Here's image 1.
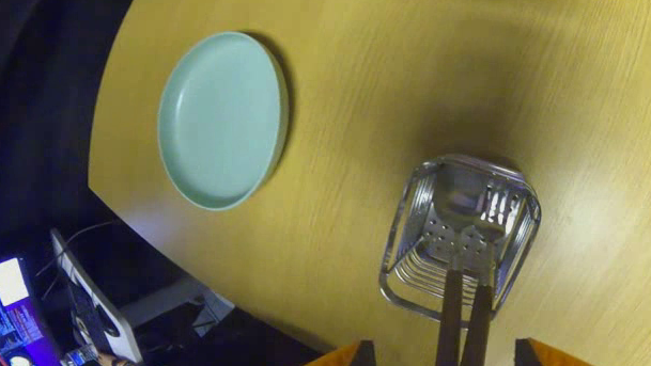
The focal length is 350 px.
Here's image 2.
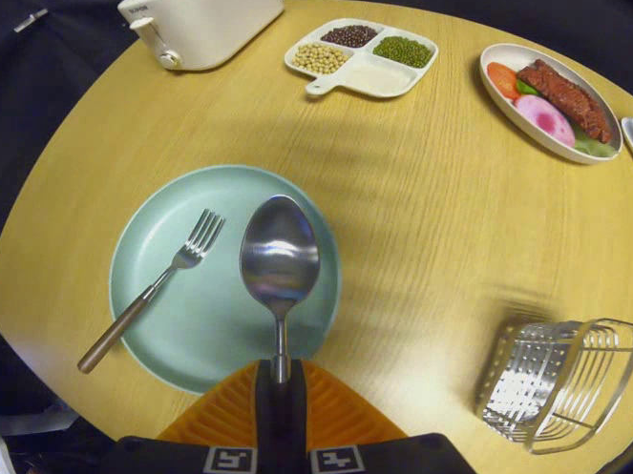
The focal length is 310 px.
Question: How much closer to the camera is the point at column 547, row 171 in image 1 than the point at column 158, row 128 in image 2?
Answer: 0.100 m

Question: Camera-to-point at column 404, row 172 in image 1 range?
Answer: 0.286 m

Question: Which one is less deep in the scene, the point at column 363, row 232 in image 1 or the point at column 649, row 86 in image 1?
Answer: the point at column 649, row 86 in image 1

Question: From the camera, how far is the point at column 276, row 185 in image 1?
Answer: 0.361 m

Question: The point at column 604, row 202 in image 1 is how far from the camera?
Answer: 0.201 m

